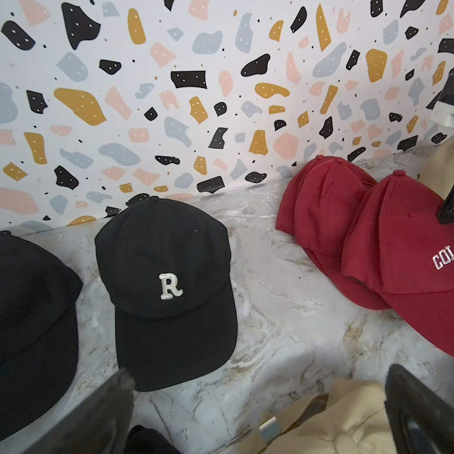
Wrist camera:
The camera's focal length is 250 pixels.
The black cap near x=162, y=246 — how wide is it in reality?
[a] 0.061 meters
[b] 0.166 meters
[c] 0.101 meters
b
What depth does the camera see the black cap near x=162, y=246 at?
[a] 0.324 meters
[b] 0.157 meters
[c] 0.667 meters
a
